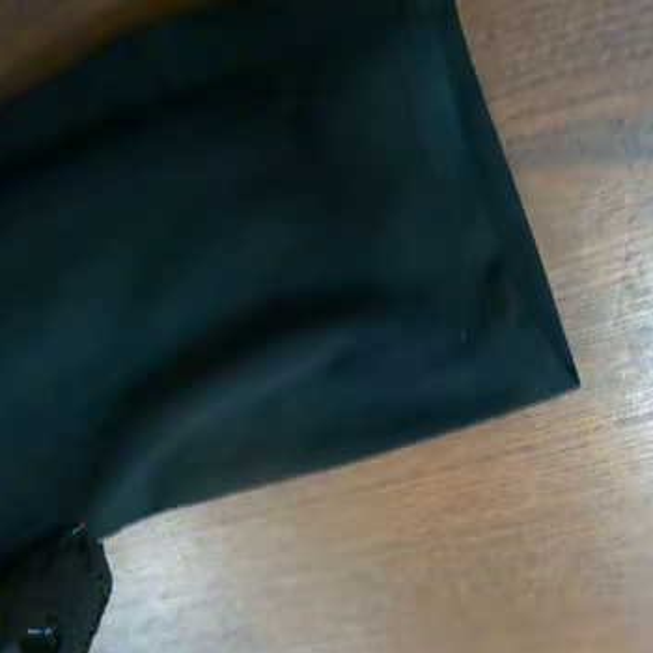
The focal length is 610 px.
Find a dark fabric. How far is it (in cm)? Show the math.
Pixel: (181, 288)
Edge pixels: (44, 82), (182, 503)
Size in the image = sqrt((182 - 44)^2 + (503 - 82)^2) = 443 px
Real size: about 13.1 cm
Distance from the camera = focal length * real size / size in the image = 610 * 13.1 / 443 = 18.0 cm
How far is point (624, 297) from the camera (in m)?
0.163
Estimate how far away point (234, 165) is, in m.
0.153
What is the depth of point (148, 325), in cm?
17.5
